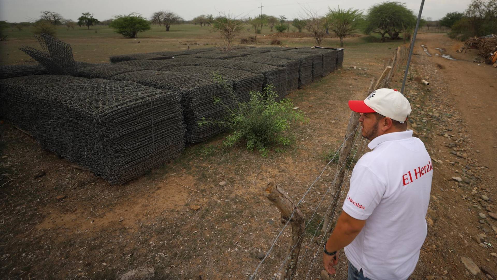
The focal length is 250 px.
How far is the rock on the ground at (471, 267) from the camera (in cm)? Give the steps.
Edge pixels: (461, 256), (477, 274)
Physical size ≈ 24.2 cm
Size in pixels = sqrt((477 - 461)^2 + (274 - 256)^2) = 24 px
Distance = focal length * physical size / size in pixels = 250 * 24.2 / 24 = 252.1 cm
